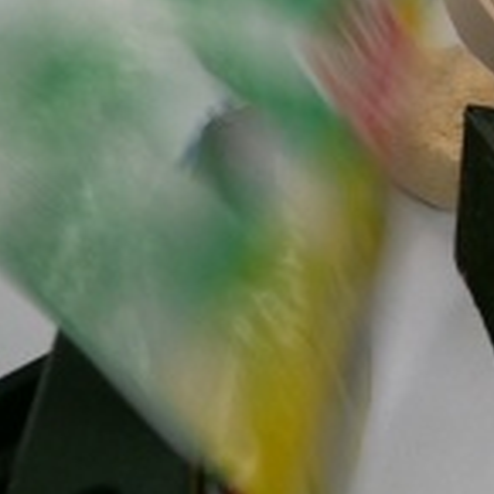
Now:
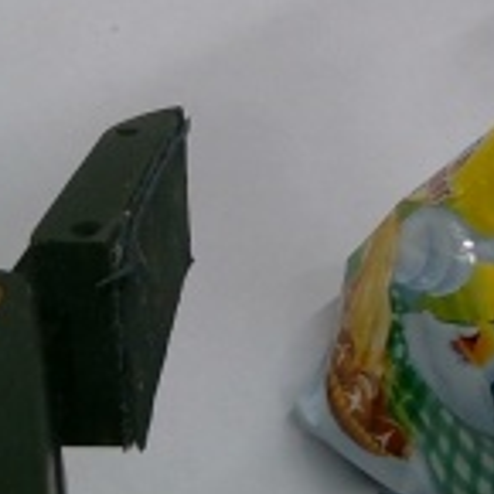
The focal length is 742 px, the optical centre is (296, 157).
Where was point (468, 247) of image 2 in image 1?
hidden
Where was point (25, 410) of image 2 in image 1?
on the gripper
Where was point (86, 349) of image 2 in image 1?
on the gripper
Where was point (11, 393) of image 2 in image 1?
on the gripper
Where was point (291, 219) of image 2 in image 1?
out of view
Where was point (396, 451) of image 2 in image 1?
out of view
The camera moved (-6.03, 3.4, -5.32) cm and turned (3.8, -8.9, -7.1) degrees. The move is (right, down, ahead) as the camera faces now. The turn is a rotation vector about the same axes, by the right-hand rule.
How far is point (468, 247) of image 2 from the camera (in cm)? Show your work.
Match in image 1: hidden, so can't triangulate
Estimated depth ≈ 19.5 cm
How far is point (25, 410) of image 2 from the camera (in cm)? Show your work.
Match in image 1: it moves with the camera, so can't triangulate
Estimated depth ≈ 5.6 cm
